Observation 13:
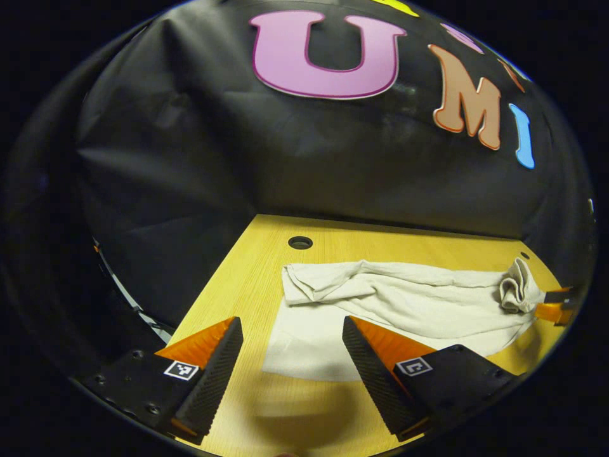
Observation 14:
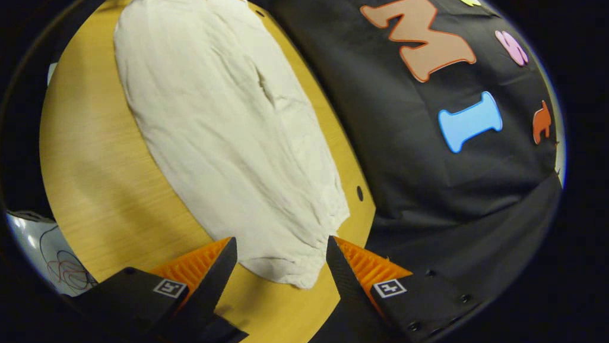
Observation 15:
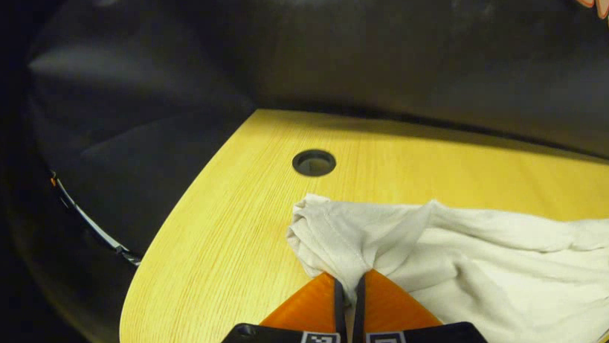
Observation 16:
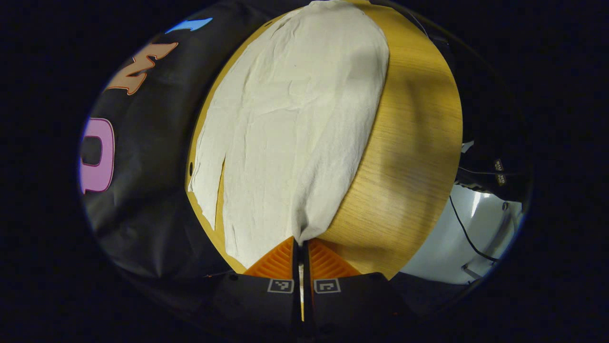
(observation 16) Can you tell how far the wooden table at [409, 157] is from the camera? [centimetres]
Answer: 8.4 cm
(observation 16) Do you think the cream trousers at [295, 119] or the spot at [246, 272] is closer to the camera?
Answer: The spot at [246, 272]
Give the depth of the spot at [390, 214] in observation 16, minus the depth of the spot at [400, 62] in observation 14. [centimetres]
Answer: -43.9 cm
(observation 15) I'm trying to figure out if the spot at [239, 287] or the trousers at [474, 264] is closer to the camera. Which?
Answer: The trousers at [474, 264]
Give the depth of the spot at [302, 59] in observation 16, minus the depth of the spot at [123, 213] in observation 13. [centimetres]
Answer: -17.9 cm
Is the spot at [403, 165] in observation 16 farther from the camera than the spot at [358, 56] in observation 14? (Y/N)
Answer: N
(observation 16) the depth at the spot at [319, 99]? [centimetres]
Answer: 12.6 cm
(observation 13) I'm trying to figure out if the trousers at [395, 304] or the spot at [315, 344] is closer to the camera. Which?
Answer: The spot at [315, 344]
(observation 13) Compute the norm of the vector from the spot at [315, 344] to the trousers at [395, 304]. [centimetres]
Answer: 13.7 cm
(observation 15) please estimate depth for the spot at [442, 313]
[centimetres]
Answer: 11.4 cm
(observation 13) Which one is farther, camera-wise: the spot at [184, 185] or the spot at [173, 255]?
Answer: The spot at [173, 255]
